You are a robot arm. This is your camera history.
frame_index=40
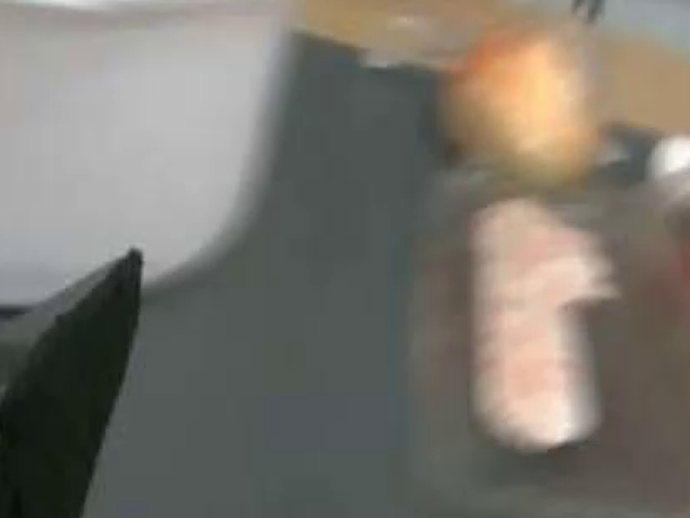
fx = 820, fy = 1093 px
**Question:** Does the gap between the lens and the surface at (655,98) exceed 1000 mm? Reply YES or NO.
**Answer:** NO

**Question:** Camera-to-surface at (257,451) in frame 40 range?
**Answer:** 257 mm

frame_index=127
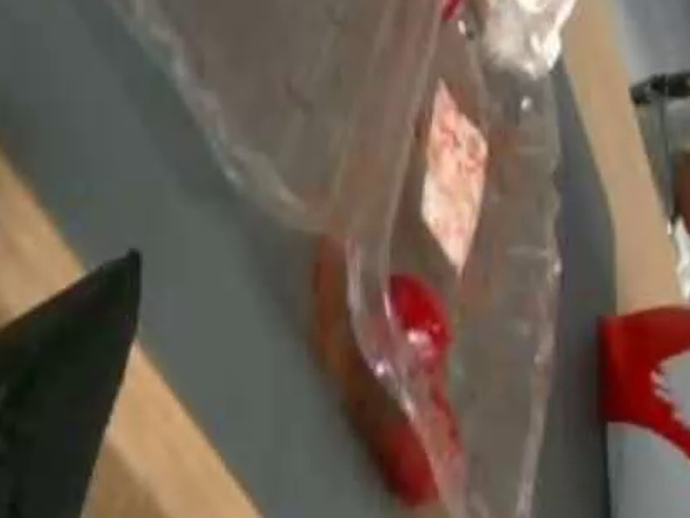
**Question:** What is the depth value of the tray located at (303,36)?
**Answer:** 242 mm

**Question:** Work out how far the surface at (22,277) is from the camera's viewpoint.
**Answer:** 149 mm

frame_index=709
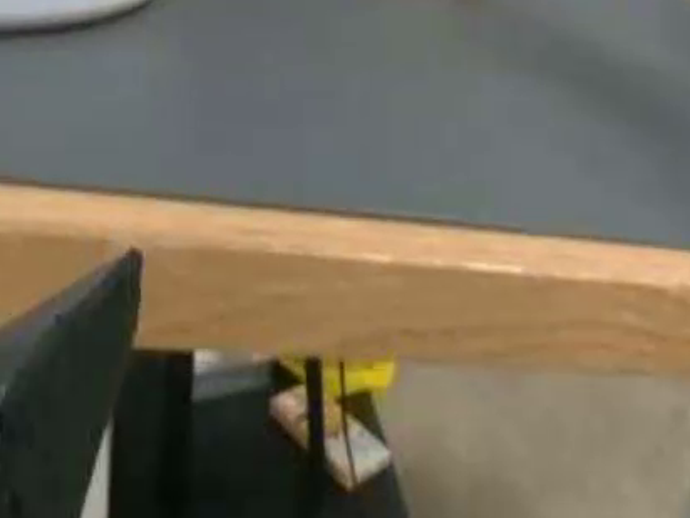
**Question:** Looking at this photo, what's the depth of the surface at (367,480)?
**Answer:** 1275 mm

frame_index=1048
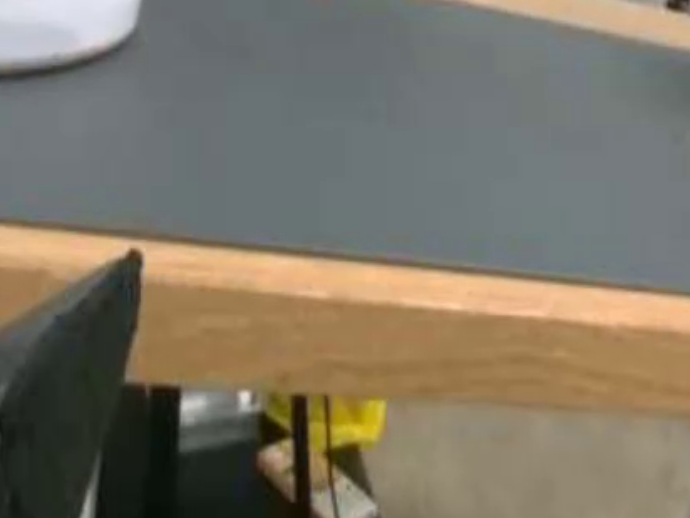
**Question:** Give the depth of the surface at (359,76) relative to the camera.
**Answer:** 369 mm

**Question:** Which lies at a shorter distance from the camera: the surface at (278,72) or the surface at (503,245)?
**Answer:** The surface at (503,245)

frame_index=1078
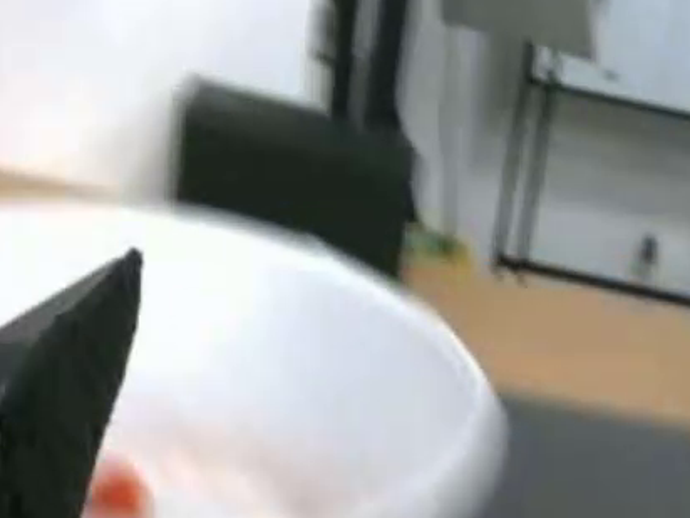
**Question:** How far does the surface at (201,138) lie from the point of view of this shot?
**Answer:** 661 mm

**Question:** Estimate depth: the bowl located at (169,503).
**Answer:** 378 mm

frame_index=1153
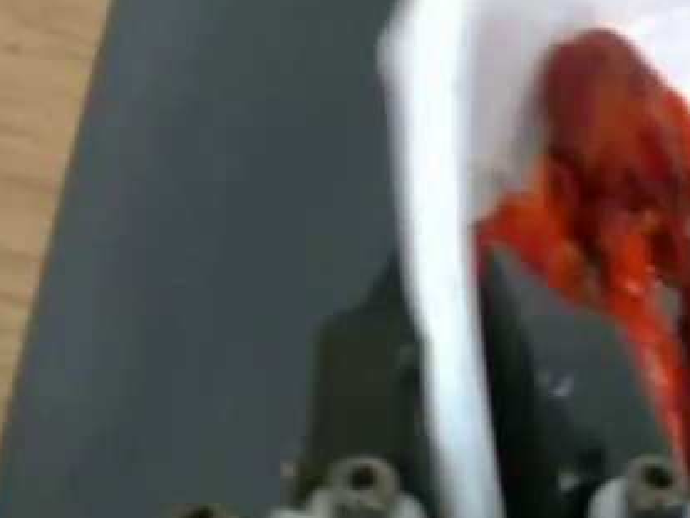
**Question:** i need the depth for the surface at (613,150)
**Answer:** 189 mm

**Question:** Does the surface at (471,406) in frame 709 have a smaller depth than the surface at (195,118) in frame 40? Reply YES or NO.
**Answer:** NO

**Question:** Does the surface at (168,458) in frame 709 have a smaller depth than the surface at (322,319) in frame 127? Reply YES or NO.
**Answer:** NO

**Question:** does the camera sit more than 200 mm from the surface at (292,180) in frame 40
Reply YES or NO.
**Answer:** YES

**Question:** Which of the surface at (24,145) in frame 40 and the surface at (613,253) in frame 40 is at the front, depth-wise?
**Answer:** The surface at (24,145) in frame 40

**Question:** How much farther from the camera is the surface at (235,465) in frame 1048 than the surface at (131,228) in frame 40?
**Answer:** 1074 mm

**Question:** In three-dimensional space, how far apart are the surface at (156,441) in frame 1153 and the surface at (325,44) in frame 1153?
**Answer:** 91 mm

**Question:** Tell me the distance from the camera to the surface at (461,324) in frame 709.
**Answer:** 212 mm

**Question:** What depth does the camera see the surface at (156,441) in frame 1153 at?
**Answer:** 179 mm

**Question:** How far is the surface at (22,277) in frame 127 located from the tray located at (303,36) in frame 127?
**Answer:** 116 mm

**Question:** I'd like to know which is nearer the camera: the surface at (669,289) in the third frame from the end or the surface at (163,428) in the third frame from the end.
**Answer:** The surface at (669,289) in the third frame from the end

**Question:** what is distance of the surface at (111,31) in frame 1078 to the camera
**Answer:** 769 mm

